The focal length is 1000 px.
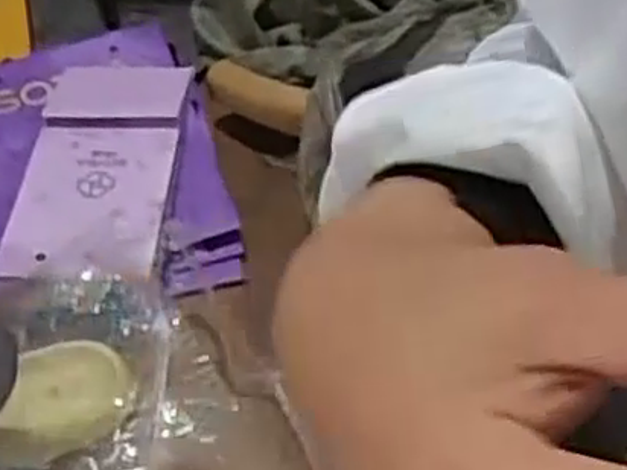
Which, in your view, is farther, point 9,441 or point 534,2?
point 9,441

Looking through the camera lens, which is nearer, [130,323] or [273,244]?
[130,323]

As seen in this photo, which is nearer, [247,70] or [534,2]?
[534,2]

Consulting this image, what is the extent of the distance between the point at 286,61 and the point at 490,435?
75.9cm

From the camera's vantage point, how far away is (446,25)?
0.829 m

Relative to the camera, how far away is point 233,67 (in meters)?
0.894

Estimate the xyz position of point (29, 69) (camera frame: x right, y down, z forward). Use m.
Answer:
(-0.249, -0.146, 0.894)

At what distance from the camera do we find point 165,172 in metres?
0.810

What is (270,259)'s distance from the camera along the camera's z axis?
825 millimetres

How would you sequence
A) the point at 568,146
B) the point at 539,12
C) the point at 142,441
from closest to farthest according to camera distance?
1. the point at 568,146
2. the point at 539,12
3. the point at 142,441

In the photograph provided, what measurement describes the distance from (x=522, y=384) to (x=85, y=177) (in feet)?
2.222

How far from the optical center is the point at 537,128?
27.8 cm

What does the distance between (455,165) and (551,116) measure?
36 millimetres

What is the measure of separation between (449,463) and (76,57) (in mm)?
800

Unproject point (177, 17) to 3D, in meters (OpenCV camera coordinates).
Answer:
(-0.263, -0.421, 1.947)

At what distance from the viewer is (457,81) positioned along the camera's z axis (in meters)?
0.296

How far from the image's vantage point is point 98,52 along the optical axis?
89.9 centimetres

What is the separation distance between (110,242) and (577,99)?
535mm

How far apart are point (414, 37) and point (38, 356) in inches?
15.33

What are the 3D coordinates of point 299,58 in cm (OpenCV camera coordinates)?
(-1.3, -15.7, 88.9)

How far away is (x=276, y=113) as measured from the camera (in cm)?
86.8

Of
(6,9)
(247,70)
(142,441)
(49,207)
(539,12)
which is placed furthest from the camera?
(6,9)

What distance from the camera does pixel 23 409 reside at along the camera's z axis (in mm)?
712
